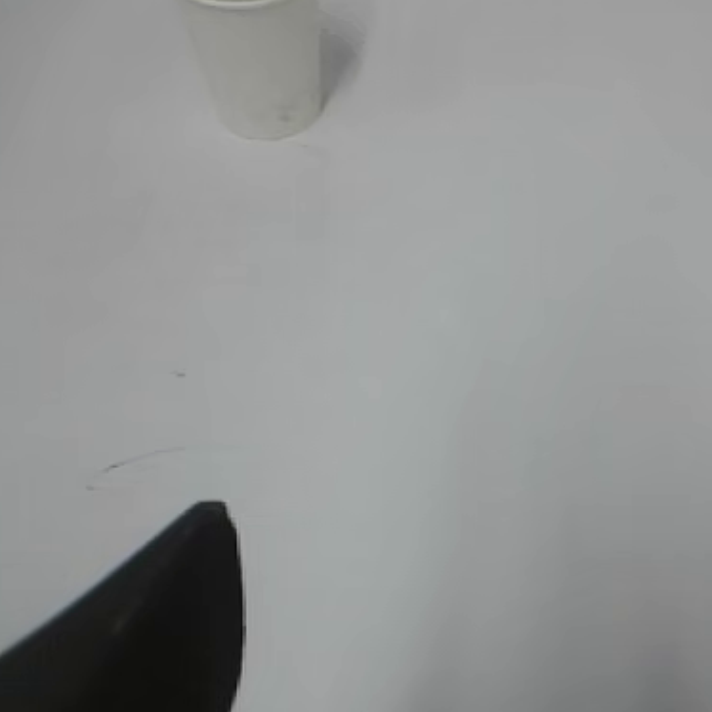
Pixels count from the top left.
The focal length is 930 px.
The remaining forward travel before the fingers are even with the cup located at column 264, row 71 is 35.4 cm.
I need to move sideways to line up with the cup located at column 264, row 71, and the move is 9.6 cm to the left.
